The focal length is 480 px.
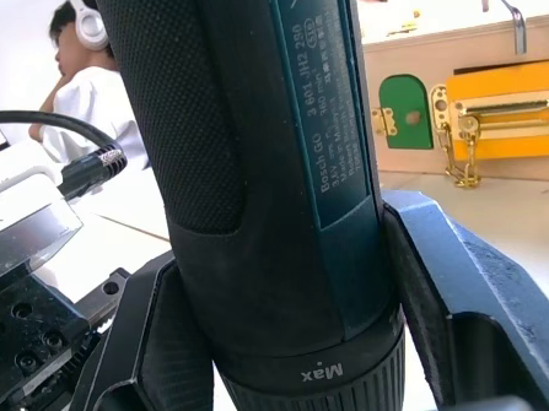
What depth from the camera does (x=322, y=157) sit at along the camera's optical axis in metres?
0.06

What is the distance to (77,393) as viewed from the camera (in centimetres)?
6.2

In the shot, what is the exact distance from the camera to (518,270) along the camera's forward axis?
0.215ft

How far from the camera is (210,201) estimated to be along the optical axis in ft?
0.21

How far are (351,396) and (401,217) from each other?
32 millimetres

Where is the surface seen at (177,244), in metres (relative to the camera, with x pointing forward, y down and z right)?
(0.074, 0.006, -0.015)

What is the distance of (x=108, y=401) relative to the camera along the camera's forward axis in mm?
59

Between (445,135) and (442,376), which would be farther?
(445,135)

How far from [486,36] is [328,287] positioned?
375 millimetres

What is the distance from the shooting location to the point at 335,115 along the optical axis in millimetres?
65

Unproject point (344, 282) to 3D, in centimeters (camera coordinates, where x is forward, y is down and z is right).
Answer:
(7.3, 1.2, 1.0)

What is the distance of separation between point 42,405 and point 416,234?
4.98 inches

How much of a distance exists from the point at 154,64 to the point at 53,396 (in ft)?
0.41

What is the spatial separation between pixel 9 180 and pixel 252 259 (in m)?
0.08

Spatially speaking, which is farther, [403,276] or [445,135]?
[445,135]

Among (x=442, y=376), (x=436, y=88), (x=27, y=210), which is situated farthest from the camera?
(x=436, y=88)

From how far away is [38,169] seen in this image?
0.12 m

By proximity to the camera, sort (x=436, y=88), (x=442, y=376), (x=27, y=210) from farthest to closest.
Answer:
(x=436, y=88), (x=27, y=210), (x=442, y=376)

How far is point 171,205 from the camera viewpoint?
0.229ft

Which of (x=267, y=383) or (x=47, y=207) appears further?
(x=47, y=207)

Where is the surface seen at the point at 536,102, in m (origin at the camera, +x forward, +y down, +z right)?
(0.381, -0.079, 0.200)

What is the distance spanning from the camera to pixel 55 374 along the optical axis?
0.14 metres

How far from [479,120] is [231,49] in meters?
0.40
